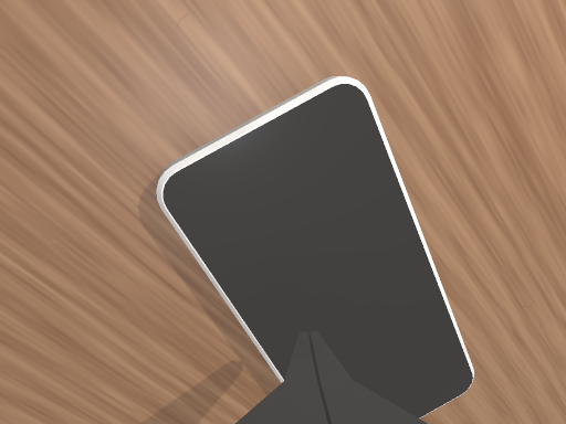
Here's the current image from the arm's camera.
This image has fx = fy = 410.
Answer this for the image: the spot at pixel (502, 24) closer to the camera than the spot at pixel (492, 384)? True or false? True
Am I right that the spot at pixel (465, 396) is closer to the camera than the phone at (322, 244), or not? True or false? False
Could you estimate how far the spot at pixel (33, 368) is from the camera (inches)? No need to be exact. 6 inches
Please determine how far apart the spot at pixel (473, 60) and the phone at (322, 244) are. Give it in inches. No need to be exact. 3 inches
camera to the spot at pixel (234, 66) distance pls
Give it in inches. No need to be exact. 5 inches
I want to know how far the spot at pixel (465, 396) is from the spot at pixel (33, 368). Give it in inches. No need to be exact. 7 inches
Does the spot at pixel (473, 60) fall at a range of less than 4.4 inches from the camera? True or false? False
